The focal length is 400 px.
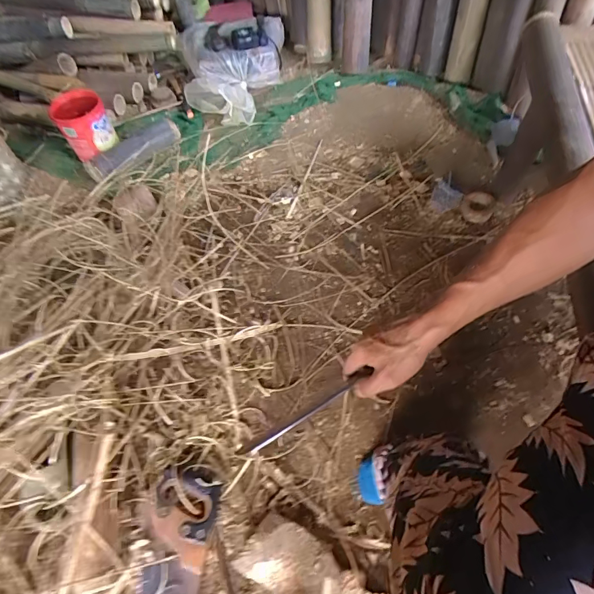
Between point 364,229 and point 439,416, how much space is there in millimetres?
484

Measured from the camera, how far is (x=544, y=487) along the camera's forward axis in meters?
0.302

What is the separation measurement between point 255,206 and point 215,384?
0.495 m

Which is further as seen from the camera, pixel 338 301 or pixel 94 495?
pixel 338 301

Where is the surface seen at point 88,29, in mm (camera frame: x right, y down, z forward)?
(-628, -803, 1217)

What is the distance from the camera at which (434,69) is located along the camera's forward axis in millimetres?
1342

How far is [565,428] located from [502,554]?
122mm

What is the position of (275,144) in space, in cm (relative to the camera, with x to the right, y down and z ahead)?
(-6.6, -46.0, 121.8)

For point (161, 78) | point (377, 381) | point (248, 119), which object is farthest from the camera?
point (161, 78)

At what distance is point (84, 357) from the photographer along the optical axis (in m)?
0.810

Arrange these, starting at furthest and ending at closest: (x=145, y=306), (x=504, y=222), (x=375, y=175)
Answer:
(x=375, y=175), (x=504, y=222), (x=145, y=306)

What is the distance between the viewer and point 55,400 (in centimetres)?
76.6

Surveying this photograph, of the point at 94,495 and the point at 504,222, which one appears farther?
the point at 504,222

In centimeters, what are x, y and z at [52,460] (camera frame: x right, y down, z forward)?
(-43.3, 28.9, 71.8)

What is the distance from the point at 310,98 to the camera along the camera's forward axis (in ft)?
4.330

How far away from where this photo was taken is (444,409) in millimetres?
809

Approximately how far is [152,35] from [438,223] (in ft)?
3.426

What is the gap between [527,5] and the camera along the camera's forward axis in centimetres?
107.2

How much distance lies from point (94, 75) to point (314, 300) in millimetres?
1091

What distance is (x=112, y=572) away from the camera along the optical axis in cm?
66.4

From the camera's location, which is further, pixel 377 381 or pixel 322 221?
pixel 322 221

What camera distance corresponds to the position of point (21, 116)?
125.8cm

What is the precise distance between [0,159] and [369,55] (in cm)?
117.6
